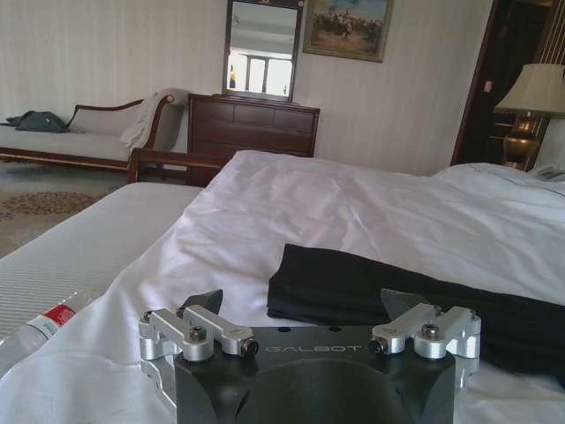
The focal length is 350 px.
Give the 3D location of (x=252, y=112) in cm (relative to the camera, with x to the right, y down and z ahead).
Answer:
(-28.4, -92.4, 309.3)

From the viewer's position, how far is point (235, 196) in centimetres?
94.9

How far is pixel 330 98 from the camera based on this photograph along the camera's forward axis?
3.529 m

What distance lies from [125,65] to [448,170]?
3.095m

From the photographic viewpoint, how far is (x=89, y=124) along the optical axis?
336.7 cm

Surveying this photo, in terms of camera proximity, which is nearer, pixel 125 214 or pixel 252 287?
pixel 252 287

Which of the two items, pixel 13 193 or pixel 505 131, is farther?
pixel 505 131

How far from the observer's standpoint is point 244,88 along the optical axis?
3431 millimetres

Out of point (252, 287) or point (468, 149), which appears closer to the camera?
point (252, 287)

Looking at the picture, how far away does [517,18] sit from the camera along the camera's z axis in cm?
319.5

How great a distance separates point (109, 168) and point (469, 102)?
11.438 ft

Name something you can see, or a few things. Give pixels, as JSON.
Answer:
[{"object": "shirt", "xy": [372, 286]}]

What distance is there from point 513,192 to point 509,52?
2785 millimetres

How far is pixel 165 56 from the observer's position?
3.337m

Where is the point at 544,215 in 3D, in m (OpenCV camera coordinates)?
(0.823, -0.002, 1.094)

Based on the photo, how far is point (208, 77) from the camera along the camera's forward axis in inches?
134.26

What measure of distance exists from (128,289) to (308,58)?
3.418 m

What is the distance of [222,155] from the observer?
10.433 ft
